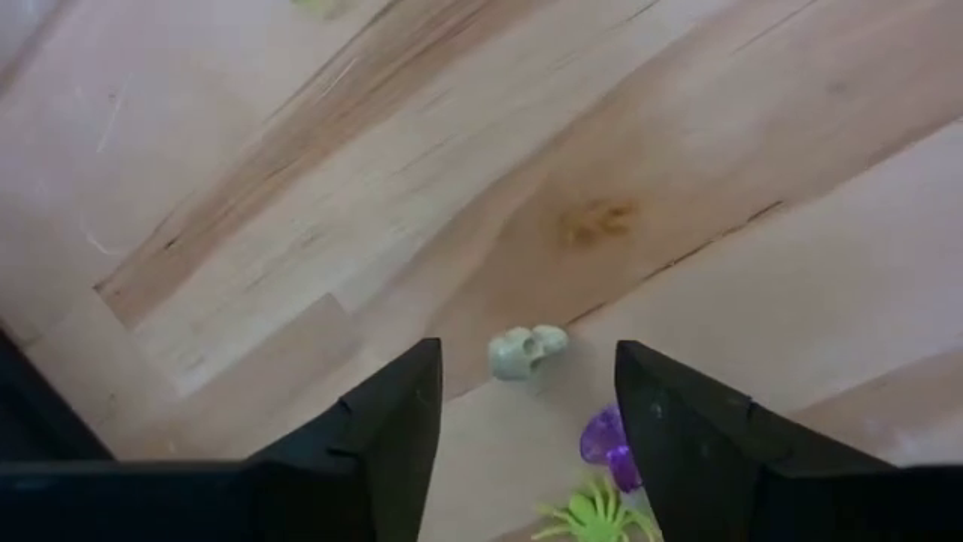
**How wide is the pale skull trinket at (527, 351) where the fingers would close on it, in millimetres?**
12 mm

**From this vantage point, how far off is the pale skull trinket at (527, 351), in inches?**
4.8 in

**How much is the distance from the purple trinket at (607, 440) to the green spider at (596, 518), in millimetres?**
25 mm

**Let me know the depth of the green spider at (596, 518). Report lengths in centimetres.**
13.4 cm

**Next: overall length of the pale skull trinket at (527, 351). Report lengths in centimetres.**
2.0 cm

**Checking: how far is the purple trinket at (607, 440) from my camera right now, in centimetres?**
12.6 cm

